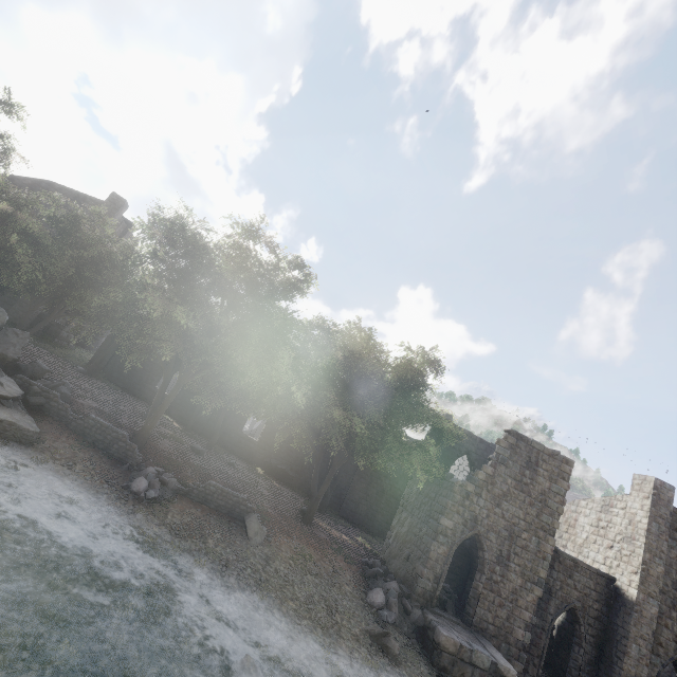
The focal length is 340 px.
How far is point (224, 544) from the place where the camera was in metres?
12.9

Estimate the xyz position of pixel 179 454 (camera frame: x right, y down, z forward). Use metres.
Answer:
(-8.19, 5.96, 17.41)

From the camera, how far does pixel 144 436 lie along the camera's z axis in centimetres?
1572

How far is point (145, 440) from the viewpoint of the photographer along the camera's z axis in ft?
51.8

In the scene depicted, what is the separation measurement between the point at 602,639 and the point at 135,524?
77.6ft

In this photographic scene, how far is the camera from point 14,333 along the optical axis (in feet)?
50.5

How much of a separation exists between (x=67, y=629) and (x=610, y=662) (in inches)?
942

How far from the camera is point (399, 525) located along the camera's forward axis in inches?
829

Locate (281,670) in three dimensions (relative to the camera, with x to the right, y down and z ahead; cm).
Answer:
(-157, 920, 939)

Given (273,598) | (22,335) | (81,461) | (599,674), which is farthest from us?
(599,674)

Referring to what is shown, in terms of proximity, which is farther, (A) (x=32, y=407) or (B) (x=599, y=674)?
(B) (x=599, y=674)

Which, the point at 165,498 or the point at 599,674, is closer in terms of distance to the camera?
the point at 165,498

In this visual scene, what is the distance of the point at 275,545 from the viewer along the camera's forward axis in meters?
14.7

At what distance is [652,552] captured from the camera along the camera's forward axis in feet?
59.2

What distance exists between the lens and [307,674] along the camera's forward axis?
381 inches

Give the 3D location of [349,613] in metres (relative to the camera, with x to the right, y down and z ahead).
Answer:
(0.44, 10.91, 13.45)

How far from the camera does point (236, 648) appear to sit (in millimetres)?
9156

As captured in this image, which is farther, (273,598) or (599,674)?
(599,674)

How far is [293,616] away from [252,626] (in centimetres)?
191

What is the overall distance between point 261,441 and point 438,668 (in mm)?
19693

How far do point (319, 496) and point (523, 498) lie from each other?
10856 millimetres

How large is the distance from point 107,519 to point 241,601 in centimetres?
505

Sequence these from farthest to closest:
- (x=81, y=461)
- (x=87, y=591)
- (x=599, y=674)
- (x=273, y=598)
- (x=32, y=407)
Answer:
(x=599, y=674)
(x=32, y=407)
(x=81, y=461)
(x=273, y=598)
(x=87, y=591)
